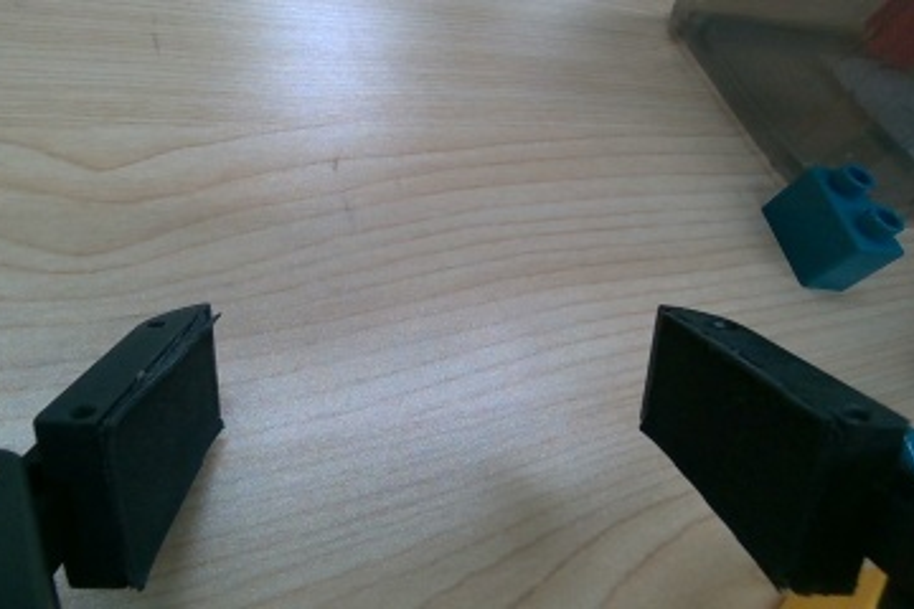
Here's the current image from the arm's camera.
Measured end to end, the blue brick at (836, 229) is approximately 34 mm.
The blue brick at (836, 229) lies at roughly 154 mm from the camera.
